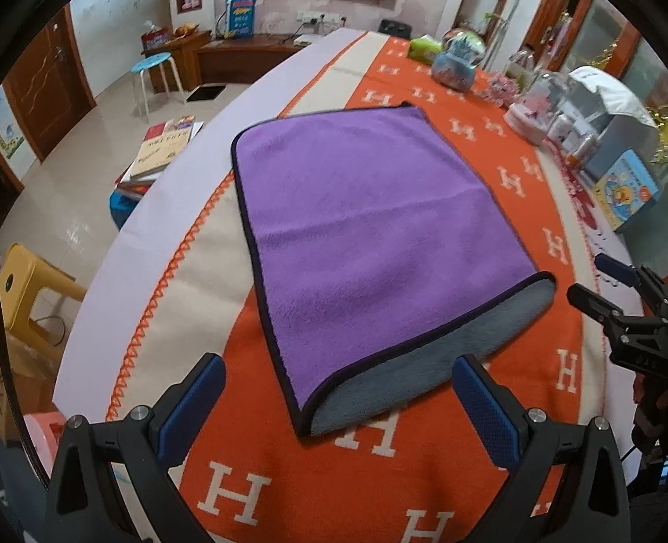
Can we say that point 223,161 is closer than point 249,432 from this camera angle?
No

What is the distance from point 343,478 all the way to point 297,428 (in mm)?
53

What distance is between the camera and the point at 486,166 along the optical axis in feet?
1.08

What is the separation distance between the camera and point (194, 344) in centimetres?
18.0

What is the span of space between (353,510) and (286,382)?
4.39 inches

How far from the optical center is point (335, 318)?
197mm

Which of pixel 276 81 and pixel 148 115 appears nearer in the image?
pixel 276 81

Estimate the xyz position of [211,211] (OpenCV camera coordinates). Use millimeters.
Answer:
(-117, -57, 235)

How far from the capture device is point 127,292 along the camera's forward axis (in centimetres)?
18.9

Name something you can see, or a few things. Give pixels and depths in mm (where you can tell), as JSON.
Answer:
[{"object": "picture box", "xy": [627, 192]}, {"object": "yellow stool", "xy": [25, 289]}, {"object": "blue stool", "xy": [150, 61]}, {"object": "orange H-pattern tablecloth", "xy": [373, 473], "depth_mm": 153}, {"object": "purple towel", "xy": [363, 227], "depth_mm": 239}]

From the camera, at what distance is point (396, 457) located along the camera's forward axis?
159 mm

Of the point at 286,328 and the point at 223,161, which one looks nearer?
the point at 286,328

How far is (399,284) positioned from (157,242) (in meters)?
0.22

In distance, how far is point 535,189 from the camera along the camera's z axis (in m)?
0.33

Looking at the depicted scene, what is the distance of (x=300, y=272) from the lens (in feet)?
0.69

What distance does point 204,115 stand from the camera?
1488 mm

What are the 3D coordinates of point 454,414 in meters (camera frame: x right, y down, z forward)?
(0.095, 0.113, 0.177)

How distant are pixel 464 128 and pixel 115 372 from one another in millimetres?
562
